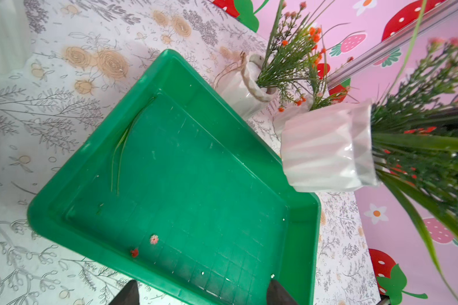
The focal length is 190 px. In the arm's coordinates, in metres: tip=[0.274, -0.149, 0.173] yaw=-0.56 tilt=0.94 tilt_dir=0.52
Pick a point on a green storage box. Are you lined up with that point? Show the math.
Green storage box: pixel (188, 181)
Spot straight below the gripper: (145, 268)
Gap right in the picture ~ 0.069 m
Gap up in the picture ~ 0.104 m
Picture right, in the arm's axes = (cos(yaw), sin(yaw)) = (cos(-0.56), sin(-0.56)) = (0.847, -0.531)
Picture up, in the arm's axes = (-sin(yaw), cos(yaw)) = (0.531, 0.847)
Move = gap right * picture right + gap up * picture up = 0.069 * (0.847, -0.531) + 0.104 * (0.531, 0.847) = (0.114, 0.051) m
Target = tip + move = (0.274, -0.149) + (0.114, 0.051) = (0.388, -0.098) m
Distance to move = sqrt(0.114**2 + 0.051**2) = 0.125 m
Lined up (within 0.02 m)? 0.125 >= 0.02, so no
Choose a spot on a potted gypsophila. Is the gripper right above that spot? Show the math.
Potted gypsophila: pixel (273, 74)
Spot straight below the gripper: (145, 268)
Gap right in the picture ~ 0.168 m
Gap up in the picture ~ 0.263 m
Picture right, in the arm's axes = (cos(yaw), sin(yaw)) = (cos(-0.56), sin(-0.56)) = (0.847, -0.531)
Picture up, in the arm's axes = (-sin(yaw), cos(yaw)) = (0.531, 0.847)
Move = gap right * picture right + gap up * picture up = 0.168 * (0.847, -0.531) + 0.263 * (0.531, 0.847) = (0.282, 0.134) m
Target = tip + move = (0.274, -0.149) + (0.282, 0.134) = (0.556, -0.015) m
Distance to move = sqrt(0.282**2 + 0.134**2) = 0.312 m
Lined up (within 0.02 m)? 0.312 >= 0.02, so no
